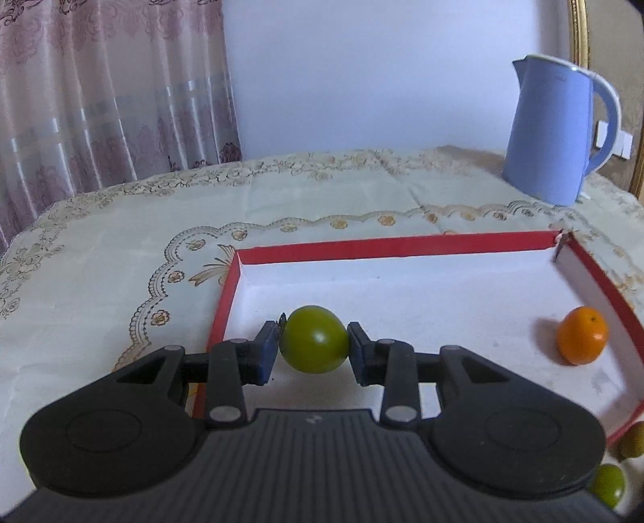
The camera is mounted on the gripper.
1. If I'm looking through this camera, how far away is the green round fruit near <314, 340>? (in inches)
Maybe 5.1 in.
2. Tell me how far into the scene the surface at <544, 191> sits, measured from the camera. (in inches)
14.1 in from the camera.
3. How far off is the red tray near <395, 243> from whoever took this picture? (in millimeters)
Somewhere near 228 mm.
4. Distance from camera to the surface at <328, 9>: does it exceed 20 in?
yes
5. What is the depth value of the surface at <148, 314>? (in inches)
Close to 8.6 in.
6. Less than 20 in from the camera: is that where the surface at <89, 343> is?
yes
